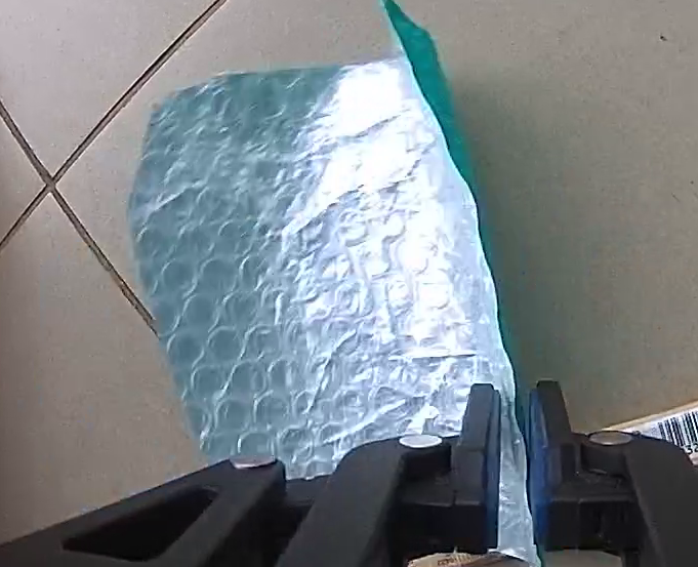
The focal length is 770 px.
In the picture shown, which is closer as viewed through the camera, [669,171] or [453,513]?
[453,513]

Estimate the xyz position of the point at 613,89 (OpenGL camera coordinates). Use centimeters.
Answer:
(6.7, 5.0, -18.6)

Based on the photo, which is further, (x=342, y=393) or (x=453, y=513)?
(x=342, y=393)

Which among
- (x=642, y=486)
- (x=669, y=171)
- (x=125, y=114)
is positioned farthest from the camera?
(x=125, y=114)

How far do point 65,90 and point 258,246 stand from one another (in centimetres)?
8.8

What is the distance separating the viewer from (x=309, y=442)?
0.191 m

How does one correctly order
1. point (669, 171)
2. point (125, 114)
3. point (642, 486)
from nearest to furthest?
point (642, 486) → point (669, 171) → point (125, 114)

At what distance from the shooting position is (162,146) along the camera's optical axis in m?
0.206

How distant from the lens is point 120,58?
0.218 m

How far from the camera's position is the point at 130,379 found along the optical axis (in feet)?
0.731

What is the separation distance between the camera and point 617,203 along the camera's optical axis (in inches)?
7.39

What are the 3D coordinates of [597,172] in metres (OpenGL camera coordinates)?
(0.063, 0.028, -0.188)

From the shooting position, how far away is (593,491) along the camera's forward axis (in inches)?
3.72

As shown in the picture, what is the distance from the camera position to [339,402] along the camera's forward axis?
0.188 metres

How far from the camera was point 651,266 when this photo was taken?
18.7cm

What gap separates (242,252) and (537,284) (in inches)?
2.98

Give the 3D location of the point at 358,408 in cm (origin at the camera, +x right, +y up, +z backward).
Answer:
(0.2, -3.0, -18.6)

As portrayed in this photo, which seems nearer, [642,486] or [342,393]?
[642,486]

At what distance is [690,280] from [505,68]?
0.074m

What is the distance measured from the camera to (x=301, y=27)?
0.669ft

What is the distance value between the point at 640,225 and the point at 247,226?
100mm

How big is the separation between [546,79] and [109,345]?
0.147 m
